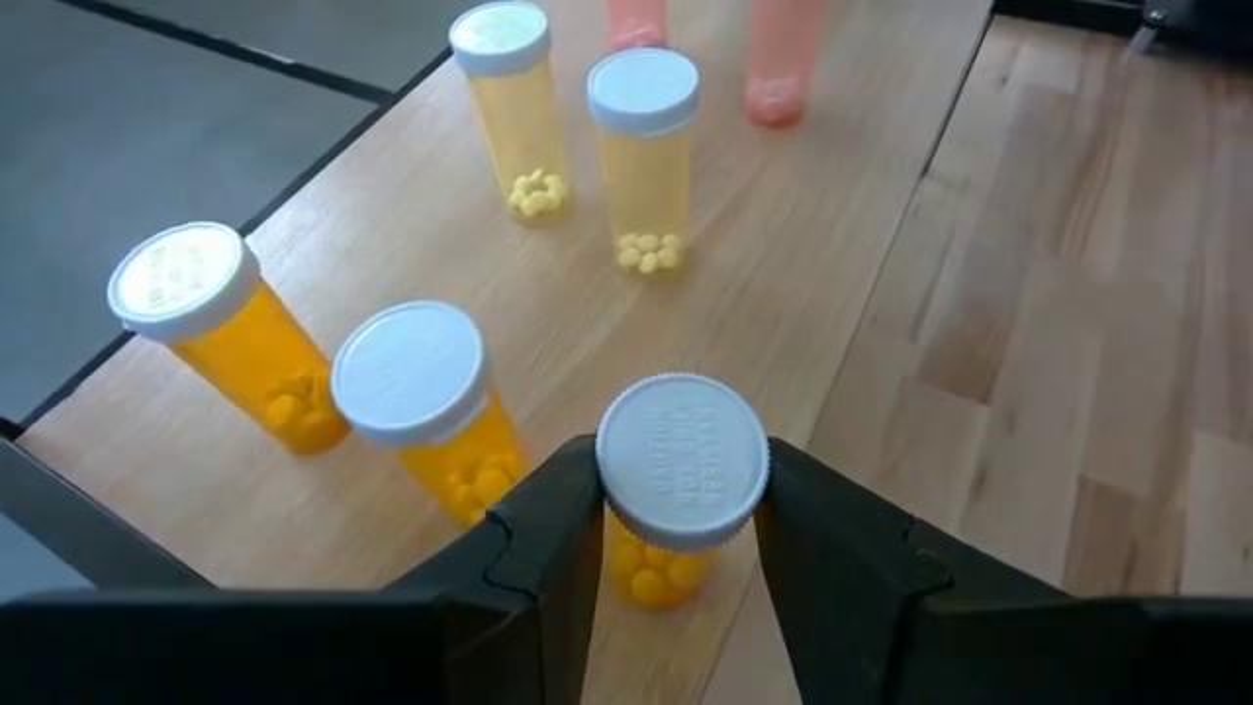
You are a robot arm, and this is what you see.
[request] Does the yellow medicine bottle at (412, 375) need moving right or left to be centred horizontally in the frame?
[reply] right
[request] To move the pink bottle at (786, 40) onto the spot where the white cap at (680, 433) is, which way and how far in camera left/right, up/down and forward/back? In inches, please. Use signs: + is right and up and forward.
[reply] -1.7, -4.5, -4.3
[request] Is the white-capped translucent orange bottle at (498, 36) closer to the camera than the yellow medicine bottle at (412, 375)? Answer closer if so, farther if not.
[reply] farther
[request] To put the white-capped translucent orange bottle at (498, 36) where the pink bottle at (786, 40) is, should it go right or left in the photo?
[reply] right
